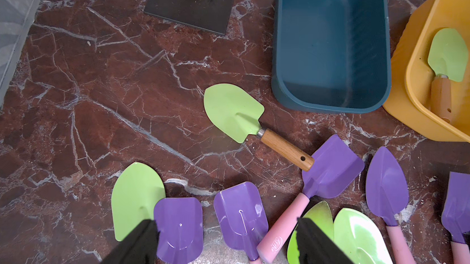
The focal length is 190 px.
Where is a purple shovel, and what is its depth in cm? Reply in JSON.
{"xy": [338, 166], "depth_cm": 29.8}
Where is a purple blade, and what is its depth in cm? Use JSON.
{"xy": [387, 192], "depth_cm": 30.4}
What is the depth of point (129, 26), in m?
0.323
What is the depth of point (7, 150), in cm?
28.0
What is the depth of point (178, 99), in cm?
30.9
